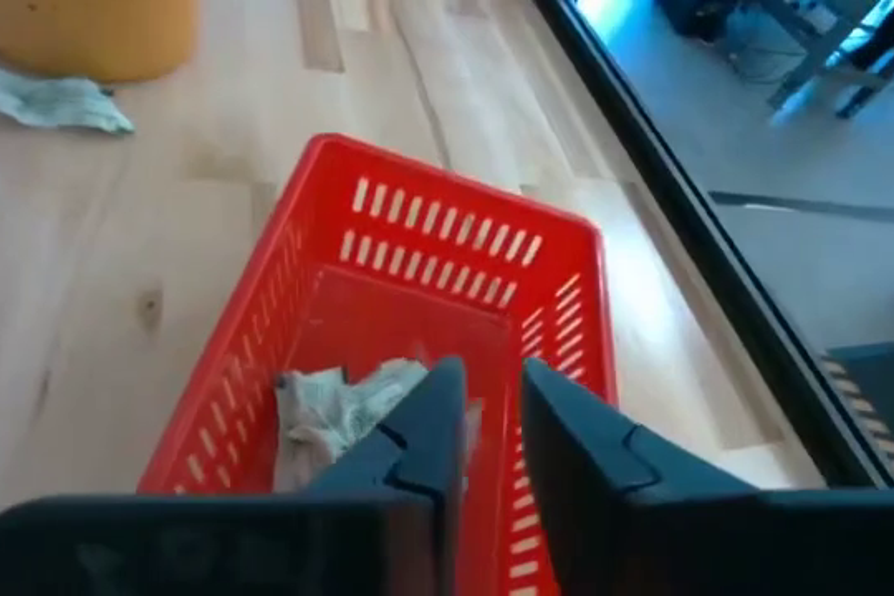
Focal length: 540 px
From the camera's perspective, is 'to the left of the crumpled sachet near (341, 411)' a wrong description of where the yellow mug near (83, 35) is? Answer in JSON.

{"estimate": "no"}

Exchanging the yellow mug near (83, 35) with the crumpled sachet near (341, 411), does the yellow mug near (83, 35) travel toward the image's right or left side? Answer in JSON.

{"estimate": "right"}

